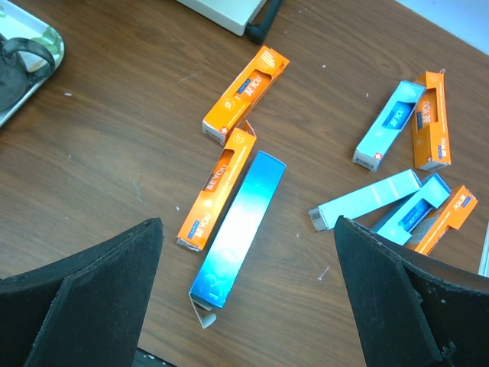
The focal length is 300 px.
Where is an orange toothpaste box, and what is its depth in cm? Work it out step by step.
Location: (430, 128)
Edges: (427, 72), (433, 170)
Apparent span = √((433 - 427)² + (170 - 72)²) = 98 px
True span ≈ 16.1 cm
Depth = focal length · true span / apparent span = 300 · 16.1 / 98 = 49.3 cm
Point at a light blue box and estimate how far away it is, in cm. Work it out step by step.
Location: (393, 118)
Edges: (377, 117), (401, 132)
Apparent span = √((401 - 377)² + (132 - 117)²) = 28 px
True span ≈ 4.0 cm
Depth = focal length · true span / apparent span = 300 · 4.0 / 28 = 42.9 cm
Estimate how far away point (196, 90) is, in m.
0.435
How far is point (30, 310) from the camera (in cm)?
6.2
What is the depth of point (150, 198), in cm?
38.4
